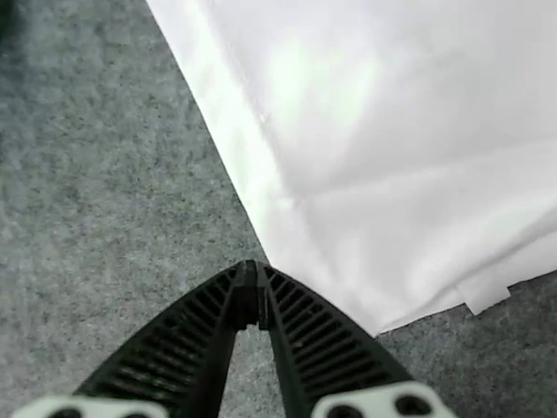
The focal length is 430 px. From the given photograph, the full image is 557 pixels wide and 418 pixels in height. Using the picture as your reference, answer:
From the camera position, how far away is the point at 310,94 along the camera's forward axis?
0.494 feet

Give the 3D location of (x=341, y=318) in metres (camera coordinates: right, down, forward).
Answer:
(0.015, 0.026, 0.101)

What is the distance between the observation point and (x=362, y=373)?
0.088 m

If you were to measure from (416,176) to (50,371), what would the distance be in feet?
0.525

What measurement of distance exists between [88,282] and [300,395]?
0.114 m

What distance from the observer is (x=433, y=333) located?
0.165m

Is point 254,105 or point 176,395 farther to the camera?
point 254,105

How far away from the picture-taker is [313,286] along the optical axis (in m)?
0.162

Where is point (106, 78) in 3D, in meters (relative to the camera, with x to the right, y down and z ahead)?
(-0.061, -0.046, 0.152)

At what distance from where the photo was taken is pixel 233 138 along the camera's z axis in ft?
0.506

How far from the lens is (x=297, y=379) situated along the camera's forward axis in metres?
0.084

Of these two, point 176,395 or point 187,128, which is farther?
point 187,128

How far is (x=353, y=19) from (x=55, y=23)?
10.4 cm

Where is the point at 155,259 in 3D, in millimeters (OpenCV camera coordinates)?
(-47, 19, 162)

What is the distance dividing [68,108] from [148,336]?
3.94 inches

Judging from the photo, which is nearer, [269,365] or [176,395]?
[176,395]

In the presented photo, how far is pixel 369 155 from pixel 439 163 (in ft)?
0.081

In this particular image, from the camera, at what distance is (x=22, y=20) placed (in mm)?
150

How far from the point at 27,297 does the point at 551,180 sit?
0.653 ft

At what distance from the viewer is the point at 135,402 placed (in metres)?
0.076

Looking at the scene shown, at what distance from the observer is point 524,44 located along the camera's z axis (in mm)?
146
